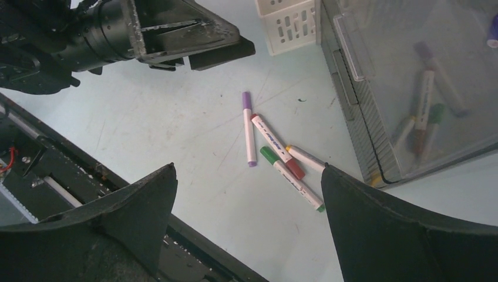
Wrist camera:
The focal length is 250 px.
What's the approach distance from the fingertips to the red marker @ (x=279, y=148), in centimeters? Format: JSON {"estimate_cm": 14.4}
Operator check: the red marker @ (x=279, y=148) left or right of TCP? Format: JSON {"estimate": "right"}
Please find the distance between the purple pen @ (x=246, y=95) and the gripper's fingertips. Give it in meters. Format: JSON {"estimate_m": 0.280}
